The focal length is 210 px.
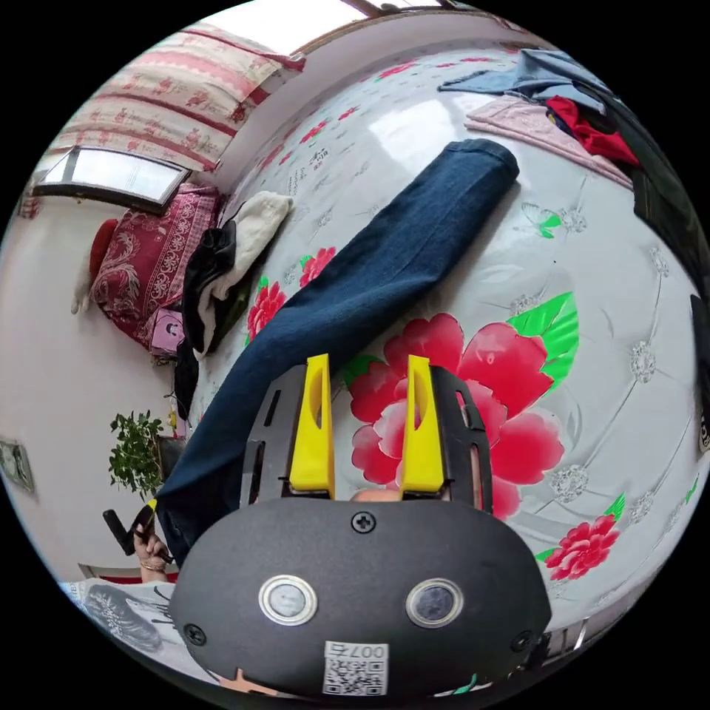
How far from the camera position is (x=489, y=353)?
144 millimetres

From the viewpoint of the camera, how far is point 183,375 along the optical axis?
0.70 meters

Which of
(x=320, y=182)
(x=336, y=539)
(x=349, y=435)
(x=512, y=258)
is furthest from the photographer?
(x=320, y=182)

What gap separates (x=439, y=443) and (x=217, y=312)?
55.8cm

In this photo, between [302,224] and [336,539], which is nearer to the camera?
[336,539]

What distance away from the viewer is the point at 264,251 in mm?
423

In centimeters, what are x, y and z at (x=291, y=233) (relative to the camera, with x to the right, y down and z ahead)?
(-13.1, -26.4, 36.1)

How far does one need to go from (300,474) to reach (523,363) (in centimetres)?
16.2

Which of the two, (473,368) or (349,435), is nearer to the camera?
(473,368)

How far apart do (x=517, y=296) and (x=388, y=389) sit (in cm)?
14.0

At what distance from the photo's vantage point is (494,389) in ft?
0.45

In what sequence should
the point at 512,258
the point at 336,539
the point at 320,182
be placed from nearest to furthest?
the point at 336,539
the point at 512,258
the point at 320,182

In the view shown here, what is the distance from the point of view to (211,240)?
1.221ft

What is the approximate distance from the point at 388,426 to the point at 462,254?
0.17 m

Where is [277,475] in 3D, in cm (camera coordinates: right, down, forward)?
(-2.6, 3.7, 6.1)

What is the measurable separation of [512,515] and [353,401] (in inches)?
7.19

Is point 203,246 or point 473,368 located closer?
point 473,368

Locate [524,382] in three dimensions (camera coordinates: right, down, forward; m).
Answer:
(0.125, 0.014, 0.125)

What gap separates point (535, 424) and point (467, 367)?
7.1 centimetres

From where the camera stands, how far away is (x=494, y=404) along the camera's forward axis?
13.6cm

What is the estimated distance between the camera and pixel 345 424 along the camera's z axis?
0.22 meters

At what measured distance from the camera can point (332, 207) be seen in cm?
29.2

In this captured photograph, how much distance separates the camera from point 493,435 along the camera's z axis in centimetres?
13.3
